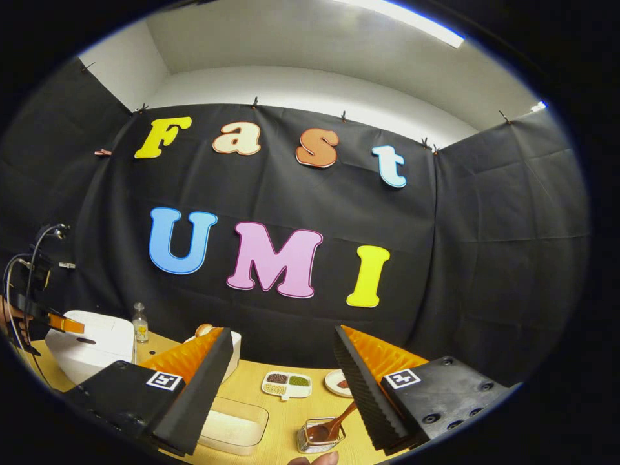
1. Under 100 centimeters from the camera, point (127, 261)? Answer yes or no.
yes
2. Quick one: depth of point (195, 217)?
77.0 centimeters
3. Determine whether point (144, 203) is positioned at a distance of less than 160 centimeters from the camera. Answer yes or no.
yes
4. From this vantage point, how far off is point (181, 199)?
73.9 centimeters
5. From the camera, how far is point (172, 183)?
73.2 centimeters
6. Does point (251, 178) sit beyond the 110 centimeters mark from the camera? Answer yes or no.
no
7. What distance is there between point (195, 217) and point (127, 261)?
39.7 centimeters
